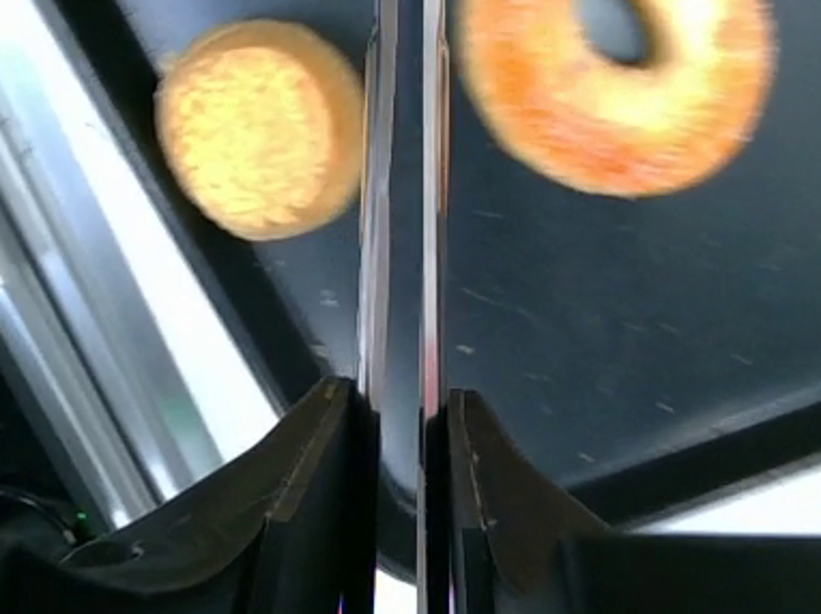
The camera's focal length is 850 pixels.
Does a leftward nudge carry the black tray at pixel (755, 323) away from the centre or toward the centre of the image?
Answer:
toward the centre
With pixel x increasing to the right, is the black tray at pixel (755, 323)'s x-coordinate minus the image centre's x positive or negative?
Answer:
positive
